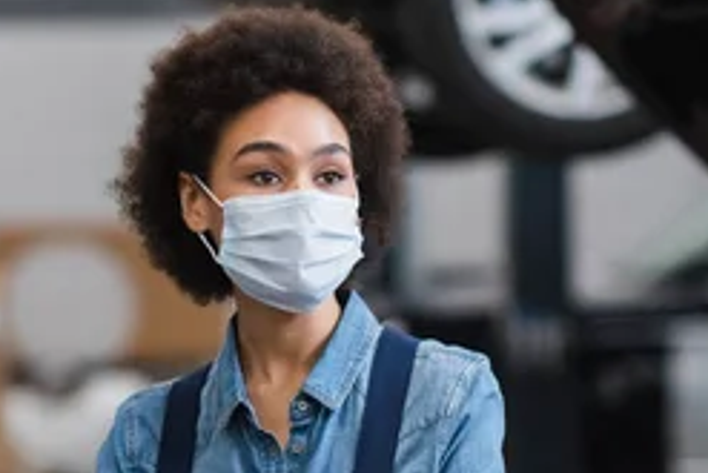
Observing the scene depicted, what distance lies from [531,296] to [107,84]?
17.7ft

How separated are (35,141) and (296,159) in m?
10.3

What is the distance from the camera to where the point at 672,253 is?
10.6 meters

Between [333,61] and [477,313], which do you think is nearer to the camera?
[333,61]

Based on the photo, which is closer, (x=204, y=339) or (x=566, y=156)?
(x=566, y=156)

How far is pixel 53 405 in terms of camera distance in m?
10.5

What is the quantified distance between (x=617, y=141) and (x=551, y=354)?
1.84 metres

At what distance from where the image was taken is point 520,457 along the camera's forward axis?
799 cm

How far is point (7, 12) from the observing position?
1302 centimetres

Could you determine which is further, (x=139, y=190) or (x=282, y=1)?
(x=282, y=1)

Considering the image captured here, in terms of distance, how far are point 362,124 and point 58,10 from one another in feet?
33.8

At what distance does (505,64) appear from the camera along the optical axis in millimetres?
6249

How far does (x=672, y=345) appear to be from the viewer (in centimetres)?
877

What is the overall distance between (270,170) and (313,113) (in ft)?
0.24

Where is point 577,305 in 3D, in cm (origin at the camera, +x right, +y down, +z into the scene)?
(68, 21, 840)

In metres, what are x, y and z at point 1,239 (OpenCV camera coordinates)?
(-1.53, 0.01, 11.99)

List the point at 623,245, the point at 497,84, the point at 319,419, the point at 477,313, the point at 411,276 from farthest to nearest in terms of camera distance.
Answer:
1. the point at 623,245
2. the point at 411,276
3. the point at 477,313
4. the point at 497,84
5. the point at 319,419

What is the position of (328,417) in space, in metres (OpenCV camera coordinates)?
(-0.03, 0.18, 2.75)

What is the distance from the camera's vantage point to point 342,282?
2846mm

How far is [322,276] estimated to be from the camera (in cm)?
276

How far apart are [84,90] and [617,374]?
512cm

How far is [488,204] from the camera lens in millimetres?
13062

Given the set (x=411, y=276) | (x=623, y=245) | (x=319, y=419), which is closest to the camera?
(x=319, y=419)
